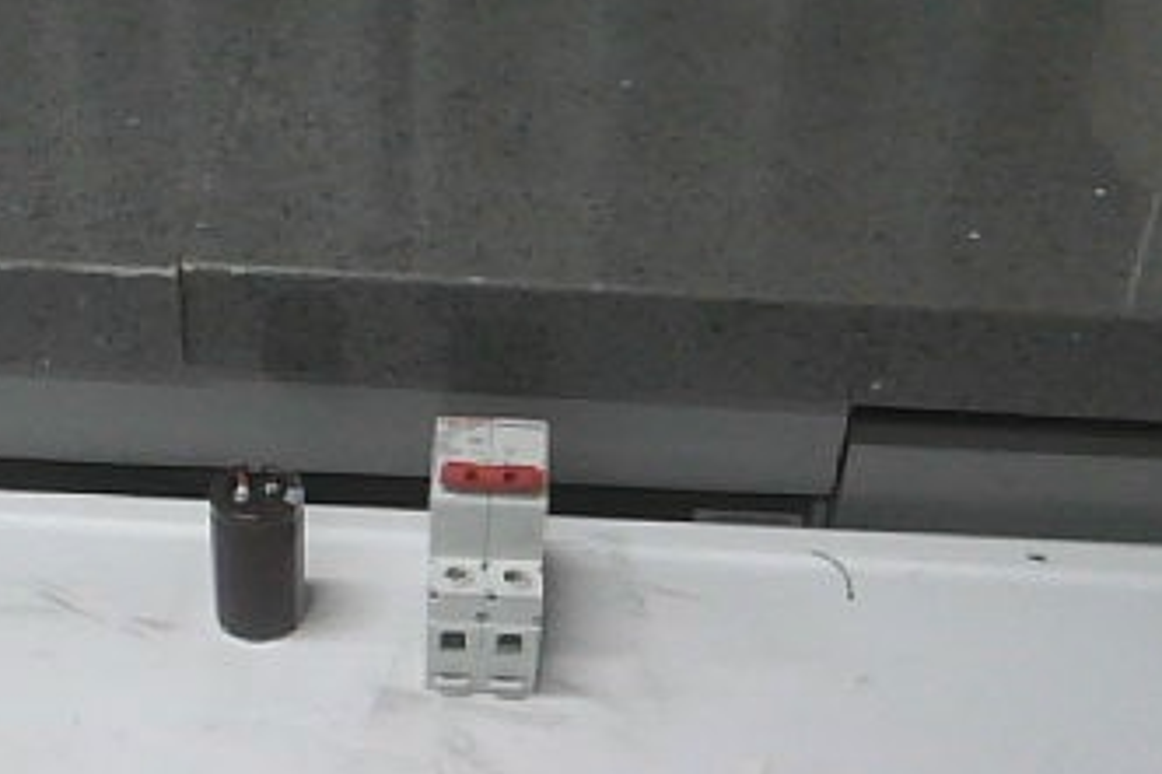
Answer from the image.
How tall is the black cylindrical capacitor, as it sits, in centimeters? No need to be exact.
5 centimeters

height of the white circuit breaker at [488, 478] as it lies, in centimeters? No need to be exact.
7 centimeters

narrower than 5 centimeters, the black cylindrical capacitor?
Yes

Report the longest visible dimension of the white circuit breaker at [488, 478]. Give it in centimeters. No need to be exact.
9 centimeters

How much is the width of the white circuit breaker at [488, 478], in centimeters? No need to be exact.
3 centimeters

